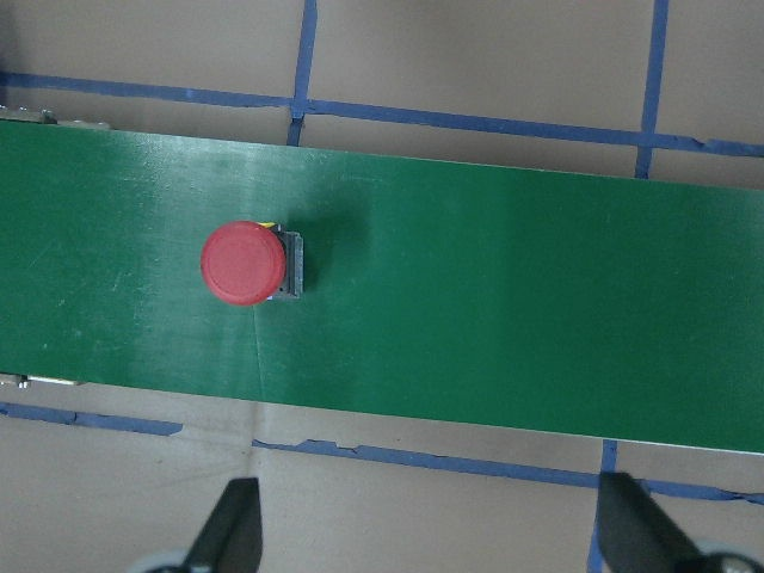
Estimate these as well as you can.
> Tell me how the hand must move, in its own frame, to be at the green conveyor belt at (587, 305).
To get to the green conveyor belt: 105 millimeters to the right, 29 millimeters up and 164 millimeters forward.
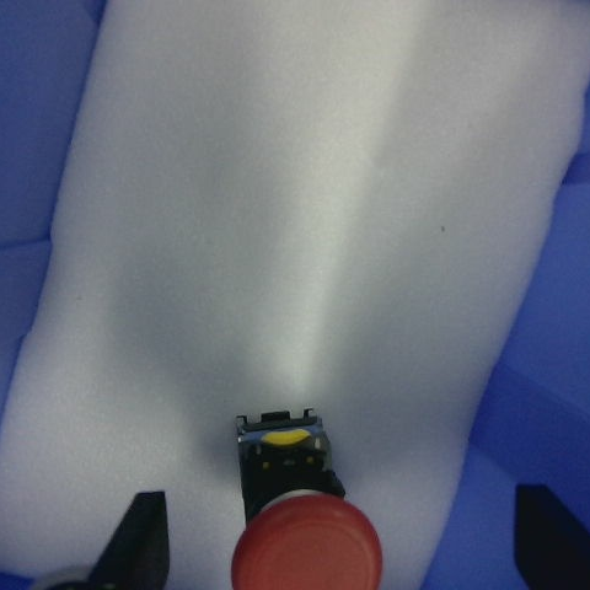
> Tell me how the hand must move, in its own frame, to be at the red cap.
To get to the red cap: 7 millimeters to the left, 3 millimeters down and 16 millimeters back.
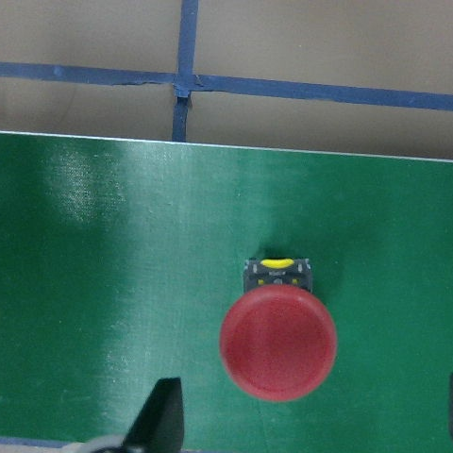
> Tell me how the hand must move, in its own frame, to be at the red cap.
To get to the red cap: 13 millimeters to the left, 10 millimeters up and 22 millimeters forward.
